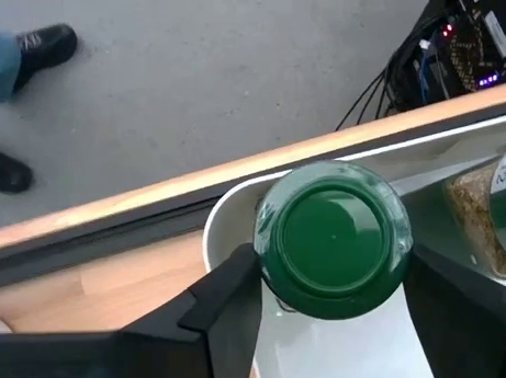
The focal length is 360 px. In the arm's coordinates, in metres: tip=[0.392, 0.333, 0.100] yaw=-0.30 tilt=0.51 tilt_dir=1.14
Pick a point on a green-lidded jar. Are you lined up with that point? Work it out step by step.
Green-lidded jar: pixel (332, 241)
Spot straight below the gripper: (327, 262)
Offset right in the image ≈ -0.001 m
Offset up in the image ≈ 0.006 m
Image right, in the arm's axes = (cos(yaw), sin(yaw)) = (cos(-0.30), sin(-0.30)) = (0.955, -0.296)
Image up, in the arm's axes = (-sin(yaw), cos(yaw)) = (0.296, 0.955)
Move = offset right · image right + offset up · image up = -0.001 · (0.955, -0.296) + 0.006 · (0.296, 0.955) = (0.001, 0.006) m
Goal = tip + move = (0.392, 0.333) + (0.001, 0.006) = (0.393, 0.339) m
Length of the move = √(0.001² + 0.006²) = 0.006 m
Lined up (within 0.02 m)? 0.006 < 0.02, so yes
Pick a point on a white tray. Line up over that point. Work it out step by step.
White tray: pixel (356, 355)
Spot straight below the gripper: (327, 262)
Offset right in the image ≈ 0.031 m
Offset up in the image ≈ -0.053 m
Image right, in the arm's axes = (cos(yaw), sin(yaw)) = (cos(-0.30), sin(-0.30)) = (0.955, -0.296)
Image up, in the arm's axes = (-sin(yaw), cos(yaw)) = (0.296, 0.955)
Move = offset right · image right + offset up · image up = 0.031 · (0.955, -0.296) + (-0.053) · (0.296, 0.955) = (0.014, -0.060) m
Goal = tip + move = (0.392, 0.333) + (0.014, -0.060) = (0.406, 0.273) m
Length of the move = √(0.014² + (-0.060)²) = 0.062 m
Already lined up (within 0.02 m)? 0.062 ≥ 0.02, so no
